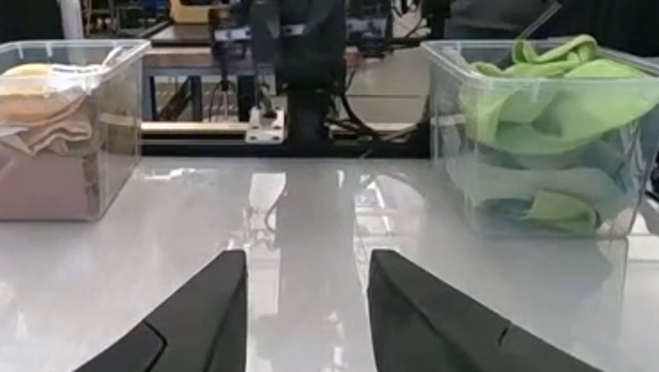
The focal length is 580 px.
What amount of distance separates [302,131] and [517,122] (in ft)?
1.067

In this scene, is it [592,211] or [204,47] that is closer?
[592,211]

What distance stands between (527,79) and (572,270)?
16.3 cm

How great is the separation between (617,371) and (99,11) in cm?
506.4

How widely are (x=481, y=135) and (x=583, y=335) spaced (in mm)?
189

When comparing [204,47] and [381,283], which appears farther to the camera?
[204,47]

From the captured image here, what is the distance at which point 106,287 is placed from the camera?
0.453 metres

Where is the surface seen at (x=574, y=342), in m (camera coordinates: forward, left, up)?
(0.414, -0.164, -0.106)

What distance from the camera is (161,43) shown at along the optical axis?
195.5 centimetres

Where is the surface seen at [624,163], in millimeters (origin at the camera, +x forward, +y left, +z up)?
(535, -254, 20)

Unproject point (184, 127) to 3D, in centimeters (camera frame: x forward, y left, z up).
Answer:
(85.9, 22.1, 8.8)

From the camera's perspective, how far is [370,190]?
0.668 meters

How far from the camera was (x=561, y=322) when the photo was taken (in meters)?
0.437

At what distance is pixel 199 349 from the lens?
2.57 inches

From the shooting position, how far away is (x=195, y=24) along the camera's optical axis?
2585mm

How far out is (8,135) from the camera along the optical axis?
513 mm

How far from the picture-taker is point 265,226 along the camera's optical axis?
573 millimetres

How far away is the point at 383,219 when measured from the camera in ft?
1.951

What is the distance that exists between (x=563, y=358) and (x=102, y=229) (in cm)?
54.4

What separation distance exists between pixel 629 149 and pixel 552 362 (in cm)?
51.7

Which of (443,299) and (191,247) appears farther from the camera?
(191,247)

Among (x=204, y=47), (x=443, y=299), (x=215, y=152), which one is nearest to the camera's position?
(x=443, y=299)

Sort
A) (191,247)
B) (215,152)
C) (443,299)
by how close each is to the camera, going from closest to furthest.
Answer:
(443,299) < (191,247) < (215,152)
